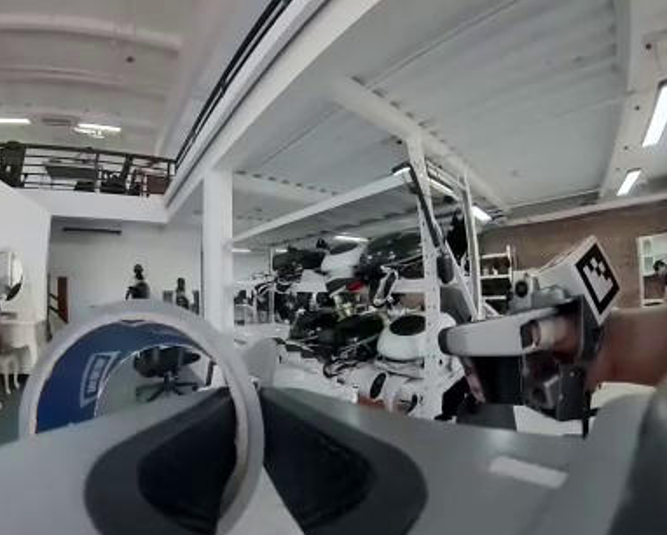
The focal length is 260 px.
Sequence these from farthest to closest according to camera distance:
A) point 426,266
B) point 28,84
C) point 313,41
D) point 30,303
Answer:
point 28,84 > point 30,303 > point 313,41 > point 426,266

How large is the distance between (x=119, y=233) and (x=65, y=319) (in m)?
2.140

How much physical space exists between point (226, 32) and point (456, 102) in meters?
3.545

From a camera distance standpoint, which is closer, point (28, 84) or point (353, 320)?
point (353, 320)

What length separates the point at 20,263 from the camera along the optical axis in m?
1.572

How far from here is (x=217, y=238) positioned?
8.054 feet

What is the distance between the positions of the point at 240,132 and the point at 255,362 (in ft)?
5.894

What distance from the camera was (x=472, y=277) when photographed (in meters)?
1.445

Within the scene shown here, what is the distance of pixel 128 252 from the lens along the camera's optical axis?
431.3 centimetres

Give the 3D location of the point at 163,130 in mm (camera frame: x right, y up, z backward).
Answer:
(-4299, 3759, -5509)

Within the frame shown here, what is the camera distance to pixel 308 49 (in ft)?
4.324

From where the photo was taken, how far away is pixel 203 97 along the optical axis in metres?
4.454

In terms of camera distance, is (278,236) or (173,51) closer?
(278,236)

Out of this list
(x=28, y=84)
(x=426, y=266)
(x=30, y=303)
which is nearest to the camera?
(x=426, y=266)

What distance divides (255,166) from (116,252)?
3685 millimetres

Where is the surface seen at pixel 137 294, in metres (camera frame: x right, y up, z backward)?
(-1.753, -0.266, -1.944)

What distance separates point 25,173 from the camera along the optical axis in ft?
7.947

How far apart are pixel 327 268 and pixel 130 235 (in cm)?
501.2

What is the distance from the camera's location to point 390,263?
121.0 cm

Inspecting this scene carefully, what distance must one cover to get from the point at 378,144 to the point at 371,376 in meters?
2.557

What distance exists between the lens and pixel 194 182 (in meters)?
2.854

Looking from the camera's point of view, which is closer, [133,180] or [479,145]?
[479,145]

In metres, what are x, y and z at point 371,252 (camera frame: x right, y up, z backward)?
(0.176, 0.069, -1.277)
